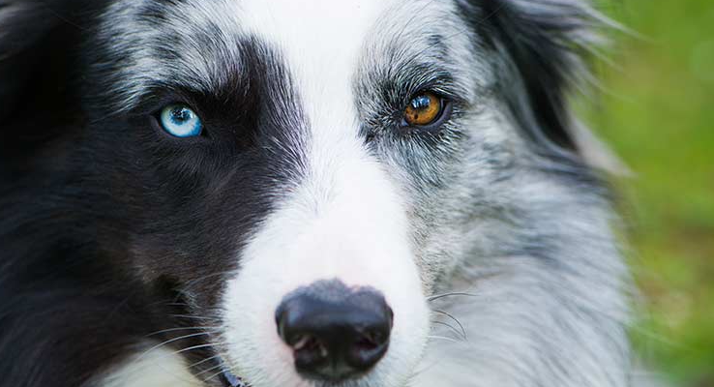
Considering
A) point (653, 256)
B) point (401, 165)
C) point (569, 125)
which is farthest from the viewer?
point (653, 256)

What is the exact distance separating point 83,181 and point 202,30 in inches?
18.8

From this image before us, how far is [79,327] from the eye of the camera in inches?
113

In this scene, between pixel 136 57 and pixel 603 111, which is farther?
pixel 603 111

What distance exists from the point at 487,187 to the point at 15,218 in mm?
1118

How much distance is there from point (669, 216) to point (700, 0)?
1.99 meters

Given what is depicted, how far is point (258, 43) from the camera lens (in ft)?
8.58

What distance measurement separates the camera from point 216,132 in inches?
106

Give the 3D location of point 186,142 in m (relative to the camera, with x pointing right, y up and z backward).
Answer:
(-0.37, 0.11, -2.70)

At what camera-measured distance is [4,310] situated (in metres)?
2.88

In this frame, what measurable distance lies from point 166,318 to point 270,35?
683mm

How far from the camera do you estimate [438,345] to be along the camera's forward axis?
9.63ft

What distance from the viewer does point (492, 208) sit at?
299cm

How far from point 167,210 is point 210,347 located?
318 millimetres

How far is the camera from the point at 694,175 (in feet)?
19.5

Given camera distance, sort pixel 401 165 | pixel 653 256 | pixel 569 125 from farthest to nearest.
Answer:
pixel 653 256 → pixel 569 125 → pixel 401 165

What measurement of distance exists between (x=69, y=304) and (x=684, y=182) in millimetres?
3744

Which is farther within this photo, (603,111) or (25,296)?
(603,111)

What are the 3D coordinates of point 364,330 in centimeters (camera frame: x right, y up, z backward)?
(1, -25, -231)

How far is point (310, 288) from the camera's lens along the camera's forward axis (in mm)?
2297

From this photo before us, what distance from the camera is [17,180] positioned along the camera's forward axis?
294 cm

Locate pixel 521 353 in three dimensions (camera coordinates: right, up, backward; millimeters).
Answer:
(393, -383, -2991)
